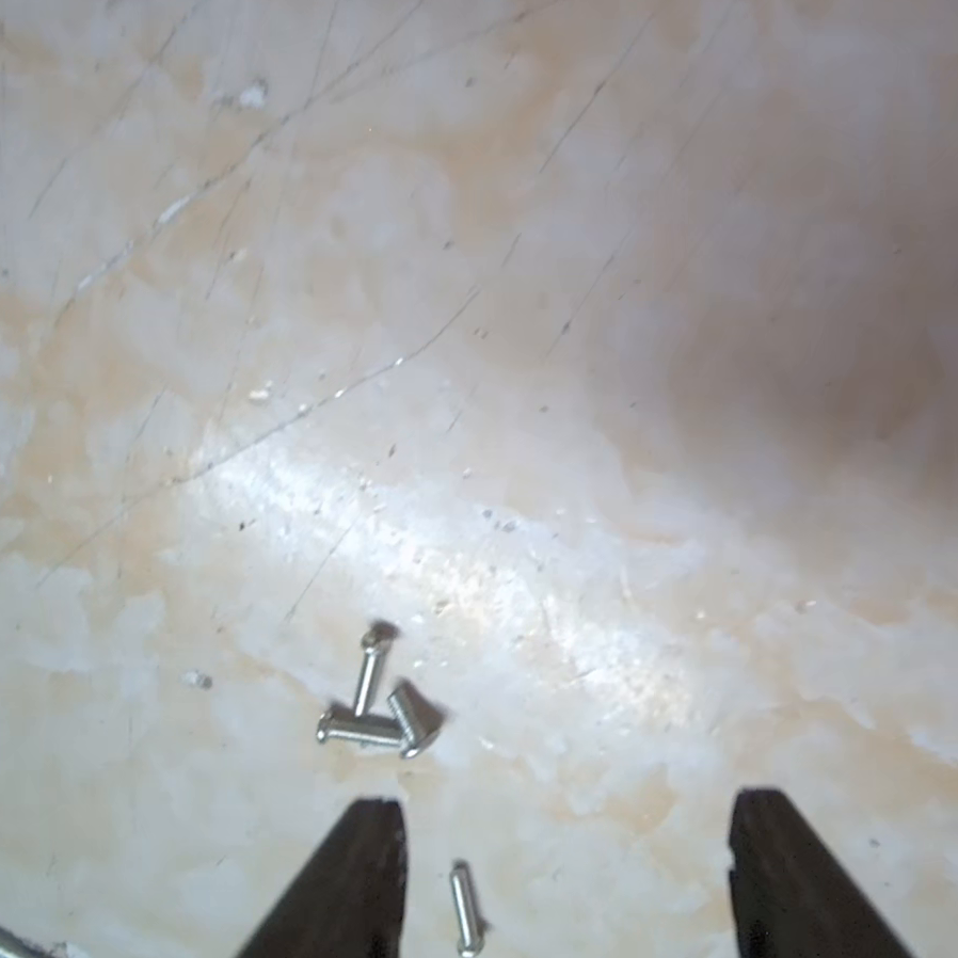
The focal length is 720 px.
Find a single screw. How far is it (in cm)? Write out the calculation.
Position in the image: (463, 911)
Edge pixels: (463, 860), (474, 956)
Size in pixels = sqrt((474 - 463)^2 + (956 - 860)^2) = 97 px
True size: about 2.7 cm
Distance = focal length * true size / size in pixels = 720 * 2.7 / 97 = 20.0 cm
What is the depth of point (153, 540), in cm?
19.3
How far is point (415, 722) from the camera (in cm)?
19.0
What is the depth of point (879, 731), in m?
0.184
